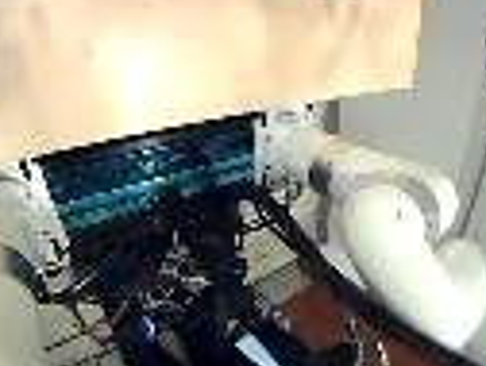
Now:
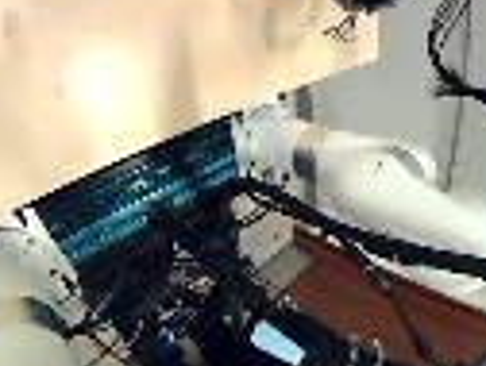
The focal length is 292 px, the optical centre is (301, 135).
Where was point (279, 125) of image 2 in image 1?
[302, 133]
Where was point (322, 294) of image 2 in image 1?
[314, 322]
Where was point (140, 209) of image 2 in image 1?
[146, 191]
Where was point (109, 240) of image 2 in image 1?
[109, 215]
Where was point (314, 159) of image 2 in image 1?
[329, 180]
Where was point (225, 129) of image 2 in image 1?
[247, 126]
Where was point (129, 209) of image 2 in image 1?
[134, 188]
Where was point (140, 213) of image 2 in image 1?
[145, 195]
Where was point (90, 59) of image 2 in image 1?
[125, 30]
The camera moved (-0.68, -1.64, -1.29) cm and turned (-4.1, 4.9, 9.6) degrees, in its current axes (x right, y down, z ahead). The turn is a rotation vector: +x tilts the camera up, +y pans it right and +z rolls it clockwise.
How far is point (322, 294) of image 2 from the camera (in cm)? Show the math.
In image 1: (314, 322)
Lens distortion: too large to triangulate
Depth by eye ≈ 157.2 cm
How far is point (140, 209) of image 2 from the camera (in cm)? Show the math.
In image 1: (146, 191)
Lens distortion: too large to triangulate
Depth by eye ≈ 40.1 cm
